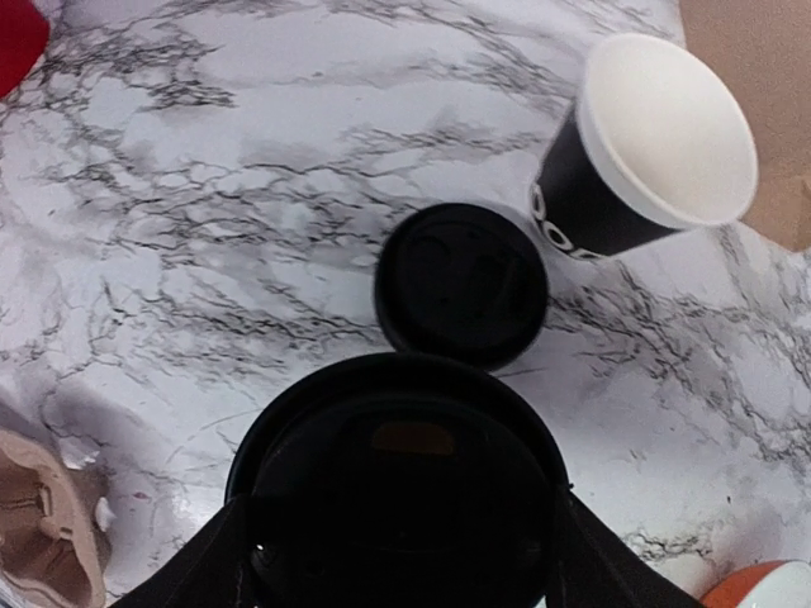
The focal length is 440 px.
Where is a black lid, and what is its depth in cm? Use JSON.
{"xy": [460, 281], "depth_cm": 20.0}
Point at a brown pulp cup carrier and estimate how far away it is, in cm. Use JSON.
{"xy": [55, 550], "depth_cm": 17.9}
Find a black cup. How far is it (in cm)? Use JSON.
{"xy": [651, 158], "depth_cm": 13.1}
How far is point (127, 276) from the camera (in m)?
0.222
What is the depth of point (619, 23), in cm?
27.7
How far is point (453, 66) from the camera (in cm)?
25.6
